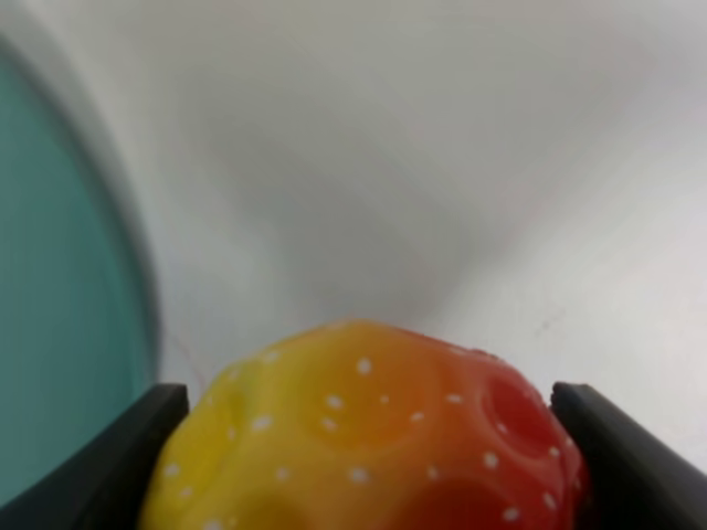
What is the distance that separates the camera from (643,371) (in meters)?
0.166

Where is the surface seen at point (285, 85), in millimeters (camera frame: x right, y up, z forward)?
(-16, 45, 165)

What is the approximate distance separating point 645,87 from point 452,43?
45mm

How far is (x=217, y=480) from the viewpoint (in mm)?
78

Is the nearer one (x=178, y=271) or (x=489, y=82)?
(x=489, y=82)

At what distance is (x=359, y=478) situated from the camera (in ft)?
0.242

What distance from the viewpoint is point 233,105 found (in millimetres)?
168

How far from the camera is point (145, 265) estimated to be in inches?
7.17

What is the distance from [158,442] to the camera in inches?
3.85

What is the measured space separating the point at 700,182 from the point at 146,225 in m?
0.138

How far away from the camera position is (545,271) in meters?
0.164

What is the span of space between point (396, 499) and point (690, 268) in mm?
116

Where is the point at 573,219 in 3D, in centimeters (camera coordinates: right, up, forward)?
(5.3, 1.2, 16.0)

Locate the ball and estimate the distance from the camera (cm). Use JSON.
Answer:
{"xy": [366, 425], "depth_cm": 7.8}

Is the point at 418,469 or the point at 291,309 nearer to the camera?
the point at 418,469

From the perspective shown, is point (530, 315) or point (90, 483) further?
point (530, 315)

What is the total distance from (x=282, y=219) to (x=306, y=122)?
0.026 m

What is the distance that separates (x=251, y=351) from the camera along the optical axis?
0.183 metres
